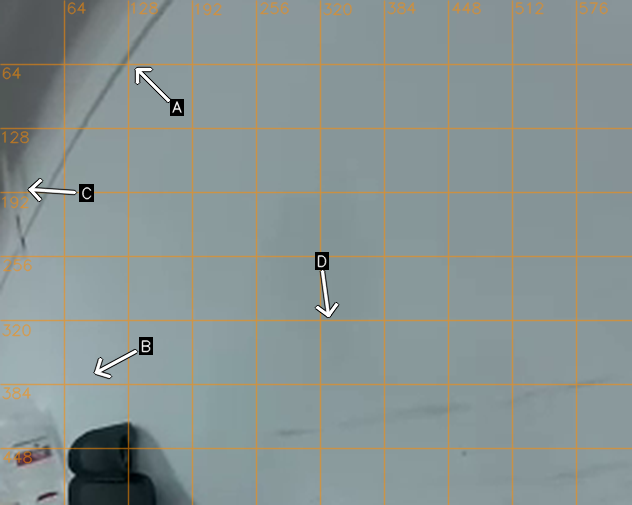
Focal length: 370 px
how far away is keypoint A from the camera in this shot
~1.005 meters.
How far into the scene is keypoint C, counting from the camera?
~1.429 meters.
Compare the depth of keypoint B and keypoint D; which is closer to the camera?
Keypoint D.
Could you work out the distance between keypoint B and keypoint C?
~1.010 meters.
